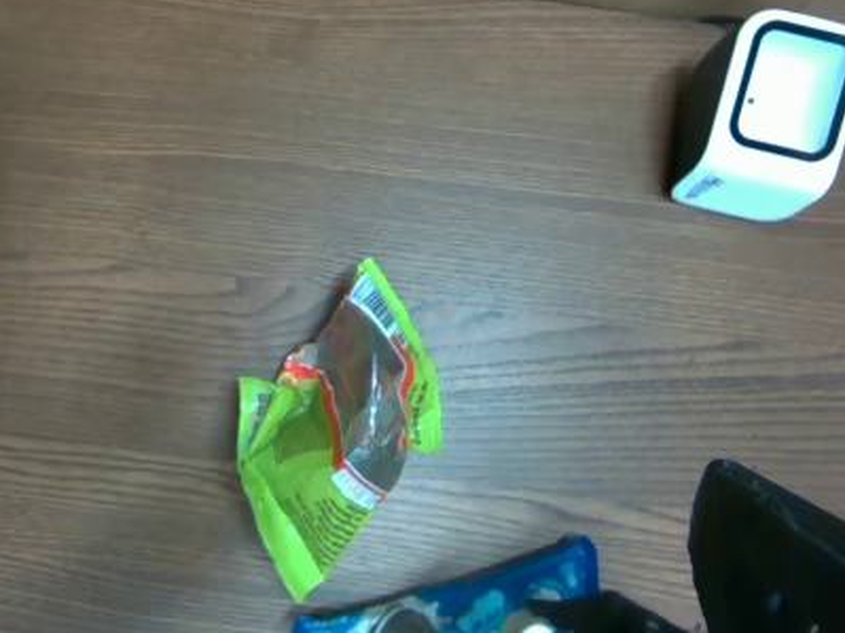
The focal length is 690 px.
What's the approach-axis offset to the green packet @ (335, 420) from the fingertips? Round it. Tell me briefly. Roughly 25 cm ahead of the tips.
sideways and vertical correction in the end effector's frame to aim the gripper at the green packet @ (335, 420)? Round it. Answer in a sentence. It's 1 cm right and 19 cm down in the gripper's frame.
